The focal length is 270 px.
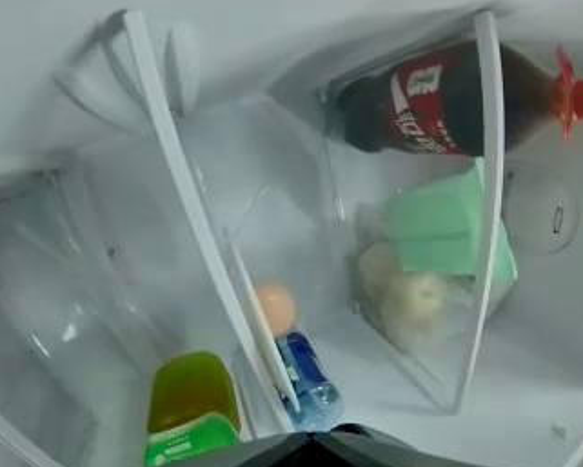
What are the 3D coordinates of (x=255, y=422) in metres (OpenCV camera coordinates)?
(-0.055, 0.257, 0.319)

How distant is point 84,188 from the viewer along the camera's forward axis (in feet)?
1.050

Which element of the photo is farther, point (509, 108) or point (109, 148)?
point (109, 148)

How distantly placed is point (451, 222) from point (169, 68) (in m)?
0.249

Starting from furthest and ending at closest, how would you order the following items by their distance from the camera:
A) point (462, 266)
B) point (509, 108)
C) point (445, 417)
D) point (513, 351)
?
point (513, 351)
point (445, 417)
point (462, 266)
point (509, 108)

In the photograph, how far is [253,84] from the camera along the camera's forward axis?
0.304 metres

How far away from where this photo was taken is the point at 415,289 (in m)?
0.329

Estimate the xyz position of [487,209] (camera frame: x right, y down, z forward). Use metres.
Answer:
(0.145, -0.024, 0.181)

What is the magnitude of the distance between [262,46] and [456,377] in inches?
16.64

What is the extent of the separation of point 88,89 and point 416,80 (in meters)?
0.243

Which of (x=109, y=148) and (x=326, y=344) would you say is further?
(x=326, y=344)

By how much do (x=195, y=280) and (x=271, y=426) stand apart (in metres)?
0.238

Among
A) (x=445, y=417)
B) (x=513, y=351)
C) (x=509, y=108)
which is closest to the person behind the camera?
(x=509, y=108)

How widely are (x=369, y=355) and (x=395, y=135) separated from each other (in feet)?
1.029

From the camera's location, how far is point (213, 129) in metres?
0.363

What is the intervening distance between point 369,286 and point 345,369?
139 millimetres

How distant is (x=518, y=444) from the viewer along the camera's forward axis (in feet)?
0.631

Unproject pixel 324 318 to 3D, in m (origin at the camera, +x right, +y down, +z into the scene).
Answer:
(0.060, 0.158, 0.489)

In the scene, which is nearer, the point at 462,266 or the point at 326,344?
the point at 462,266

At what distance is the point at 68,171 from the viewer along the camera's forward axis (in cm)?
30.7

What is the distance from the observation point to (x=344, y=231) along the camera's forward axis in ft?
1.512

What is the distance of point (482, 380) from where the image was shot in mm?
286

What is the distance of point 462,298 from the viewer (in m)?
0.342
